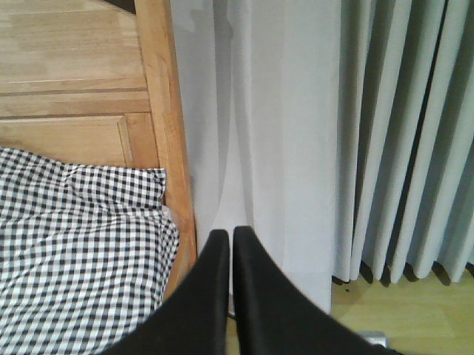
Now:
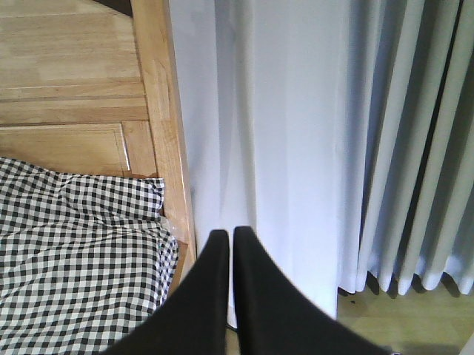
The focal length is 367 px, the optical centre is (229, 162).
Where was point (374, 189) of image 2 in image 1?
[366, 181]
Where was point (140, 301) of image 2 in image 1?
[143, 281]
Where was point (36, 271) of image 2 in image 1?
[45, 254]
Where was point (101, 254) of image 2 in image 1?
[107, 238]
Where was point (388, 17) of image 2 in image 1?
[378, 15]
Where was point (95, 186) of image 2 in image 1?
[99, 175]
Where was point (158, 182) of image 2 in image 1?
[160, 172]
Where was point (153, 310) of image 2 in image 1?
[156, 291]
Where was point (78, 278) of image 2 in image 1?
[85, 260]
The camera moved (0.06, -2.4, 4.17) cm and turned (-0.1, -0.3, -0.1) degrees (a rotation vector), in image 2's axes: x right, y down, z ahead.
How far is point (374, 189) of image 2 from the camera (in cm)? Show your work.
Same point in image 1: (366, 181)
Lens distortion: small
Without the rotation = (366, 181) rotated by (0.1, 0.3, 0.1) degrees = (368, 181)
Parallax in y = 181 - 189 = -8 px, too small to triangulate
Depth ≈ 108.2 cm
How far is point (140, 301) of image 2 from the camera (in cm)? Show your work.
Same point in image 1: (143, 281)
Lens distortion: small
Without the rotation = (143, 281) rotated by (0.1, 0.3, 0.1) degrees = (145, 280)
Parallax in y = 280 - 301 = -21 px
Pixels from centre = 280 - 162 = 118 px
Depth = (focal length · move down - pixels from centre · move ahead) / parallax = (367 · (-2.4) - 118 · 4.17) / (-21) = (-880.8 - 492.06) / (-21) = -1372.86 / (-21) = 65.4 cm
